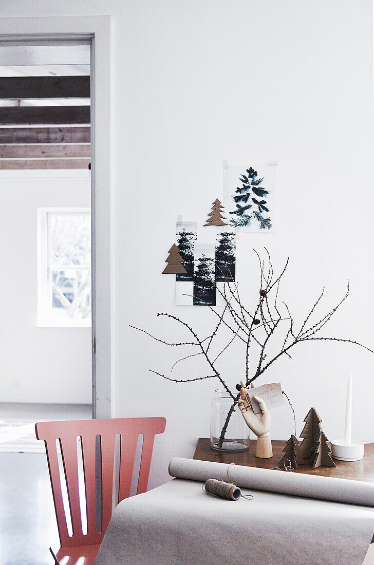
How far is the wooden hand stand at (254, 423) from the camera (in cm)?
151.9
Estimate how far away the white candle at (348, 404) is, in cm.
150.1
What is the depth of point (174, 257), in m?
1.82
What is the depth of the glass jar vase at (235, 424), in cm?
160.1
